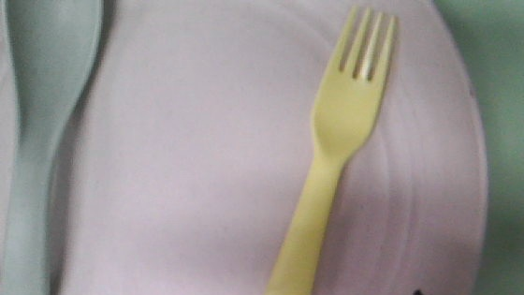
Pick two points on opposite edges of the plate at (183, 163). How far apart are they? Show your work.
Physical span ≈ 17.5 cm
Edge pixels: (52, 224), (484, 224)
Span in pixels = 484 - 52 = 432 px
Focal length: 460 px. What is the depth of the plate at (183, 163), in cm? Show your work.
Depth = focal length × physical span / span in pixels = 460 × 17.5 / 432 = 18.6 cm
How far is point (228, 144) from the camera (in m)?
0.194
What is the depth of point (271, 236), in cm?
19.6
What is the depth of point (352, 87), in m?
0.185
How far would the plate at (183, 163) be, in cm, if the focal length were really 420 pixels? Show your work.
Depth = focal length × physical span / span in pixels = 420 × 17.5 / 432 = 17.0 cm
